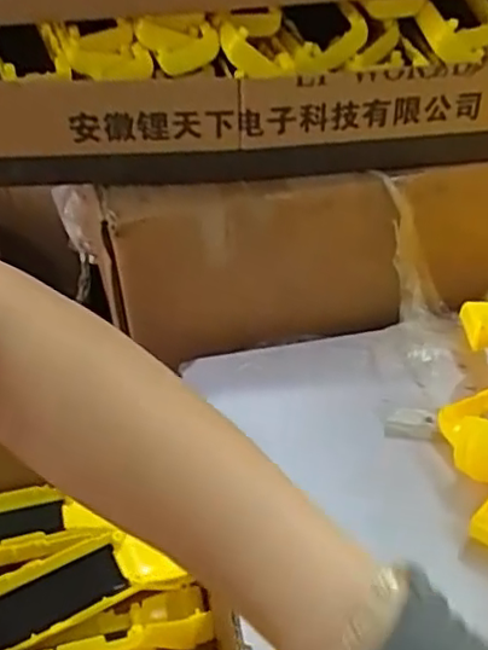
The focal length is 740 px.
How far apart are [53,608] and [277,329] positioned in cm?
25.5

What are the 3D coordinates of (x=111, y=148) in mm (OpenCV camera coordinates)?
(-84, -112, 505)

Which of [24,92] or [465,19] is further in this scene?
[465,19]

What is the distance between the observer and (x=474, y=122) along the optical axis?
0.52m

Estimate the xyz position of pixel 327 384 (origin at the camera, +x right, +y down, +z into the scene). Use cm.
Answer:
(6.3, 4.6, 53.7)

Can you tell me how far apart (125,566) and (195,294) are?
202 mm

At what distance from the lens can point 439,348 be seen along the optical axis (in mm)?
553

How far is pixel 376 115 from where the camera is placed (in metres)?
0.51

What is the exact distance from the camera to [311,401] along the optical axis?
52.7 centimetres

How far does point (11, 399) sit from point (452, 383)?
0.35 m

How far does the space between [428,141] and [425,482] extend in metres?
0.24

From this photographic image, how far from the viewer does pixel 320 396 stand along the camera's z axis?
529mm

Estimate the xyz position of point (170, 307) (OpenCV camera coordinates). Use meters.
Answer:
(-0.052, -0.010, 0.551)

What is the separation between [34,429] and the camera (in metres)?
0.29

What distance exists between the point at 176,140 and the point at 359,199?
12.9 centimetres

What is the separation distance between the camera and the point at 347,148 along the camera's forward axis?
20.77 inches

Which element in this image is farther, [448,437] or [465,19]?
[465,19]

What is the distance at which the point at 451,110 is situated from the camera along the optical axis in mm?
517

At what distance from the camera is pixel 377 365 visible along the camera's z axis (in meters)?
0.55

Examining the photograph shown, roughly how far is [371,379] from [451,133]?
0.18 metres
